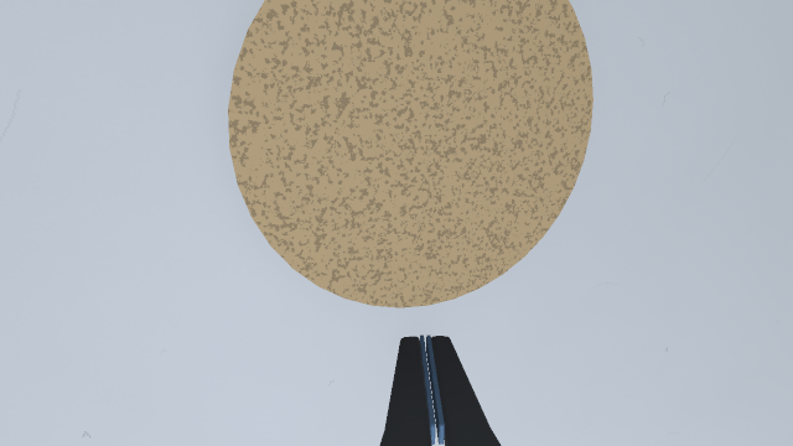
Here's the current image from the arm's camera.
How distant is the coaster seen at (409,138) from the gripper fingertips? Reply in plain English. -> Approximately 6 cm.
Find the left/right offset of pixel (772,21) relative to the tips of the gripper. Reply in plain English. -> Just about 10 cm to the right.
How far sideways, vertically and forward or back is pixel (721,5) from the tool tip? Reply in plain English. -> 8 cm to the right, 9 cm up and 3 cm forward from the fingertips.
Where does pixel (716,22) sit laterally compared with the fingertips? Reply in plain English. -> Best guess: 8 cm to the right.
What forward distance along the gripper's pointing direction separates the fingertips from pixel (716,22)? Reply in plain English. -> About 3 cm, forward only.
